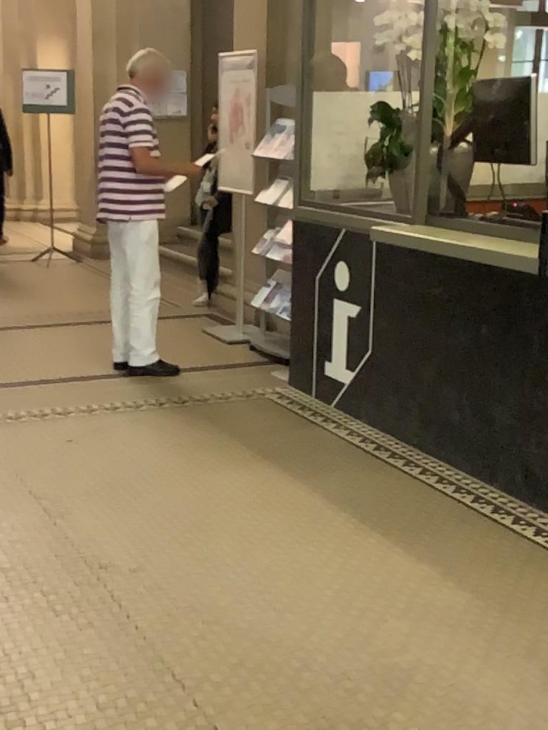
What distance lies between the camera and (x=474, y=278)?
473cm

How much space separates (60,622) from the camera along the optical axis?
11.1 ft

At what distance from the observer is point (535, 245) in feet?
13.6

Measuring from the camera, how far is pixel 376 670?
10.3ft

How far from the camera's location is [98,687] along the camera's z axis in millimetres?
2998

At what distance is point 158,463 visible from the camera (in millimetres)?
4871

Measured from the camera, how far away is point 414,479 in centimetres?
480

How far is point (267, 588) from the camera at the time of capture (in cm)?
367

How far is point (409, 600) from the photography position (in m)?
3.62
